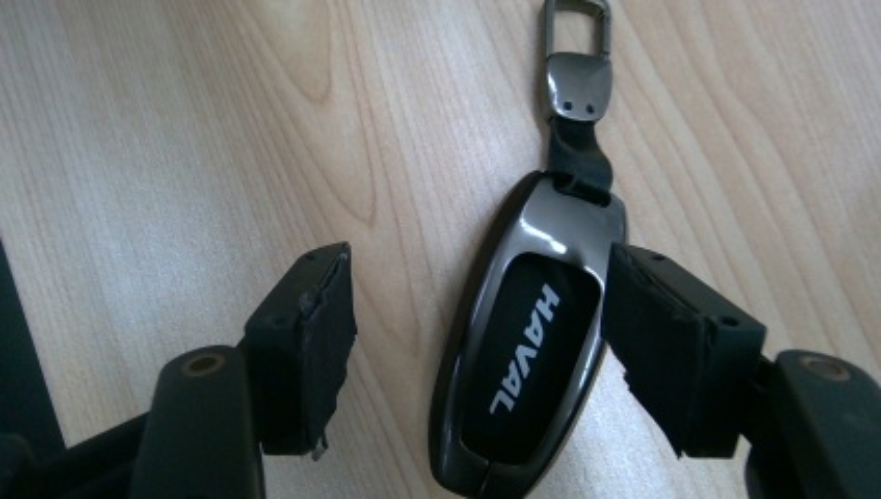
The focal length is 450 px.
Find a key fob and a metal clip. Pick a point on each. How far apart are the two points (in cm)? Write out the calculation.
Key fob: at (524, 344), depth ≈ 12.3 cm
Metal clip: at (578, 71), depth ≈ 13.1 cm
Offset in the image plane ≈ 7.9 cm
Depth offset = 13.1 − 12.3 = 0.8 cm
Total distance = √(offset in the image plane² + depth offset²) = √(7.9² + 0.8²) = 7.9 cm
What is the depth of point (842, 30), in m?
0.146
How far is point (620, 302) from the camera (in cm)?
9.0
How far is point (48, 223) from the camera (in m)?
0.129
